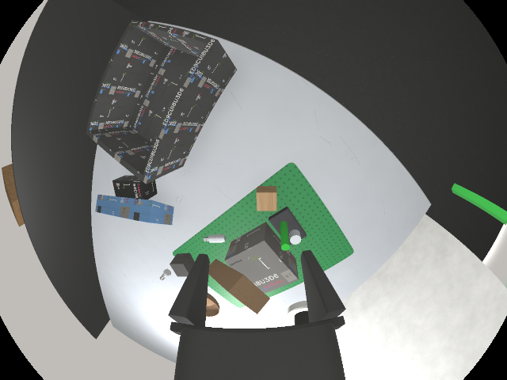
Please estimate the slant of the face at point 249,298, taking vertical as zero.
44 degrees
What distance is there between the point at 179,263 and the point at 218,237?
11 centimetres
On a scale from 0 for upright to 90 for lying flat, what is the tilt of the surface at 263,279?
90 degrees
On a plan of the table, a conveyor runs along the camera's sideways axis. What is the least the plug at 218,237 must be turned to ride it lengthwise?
9 degrees
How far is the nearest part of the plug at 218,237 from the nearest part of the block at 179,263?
6 centimetres
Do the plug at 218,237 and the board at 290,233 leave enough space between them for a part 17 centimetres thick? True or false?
False
